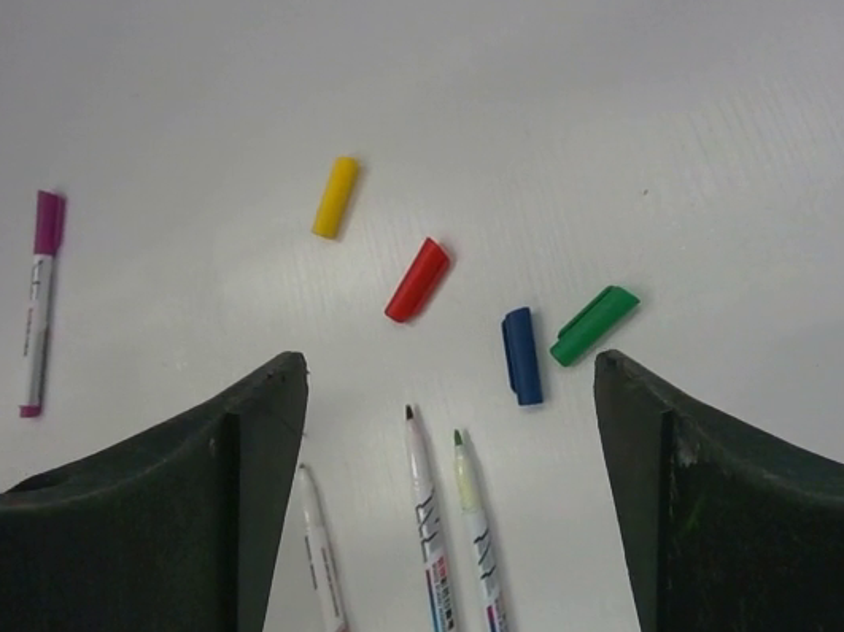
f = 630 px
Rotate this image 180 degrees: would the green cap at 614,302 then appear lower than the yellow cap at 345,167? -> No.
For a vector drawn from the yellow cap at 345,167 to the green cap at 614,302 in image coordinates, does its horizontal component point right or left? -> Right.
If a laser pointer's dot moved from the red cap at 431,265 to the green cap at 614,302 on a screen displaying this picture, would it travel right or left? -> Right.
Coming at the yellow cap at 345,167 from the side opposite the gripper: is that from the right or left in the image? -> Left.
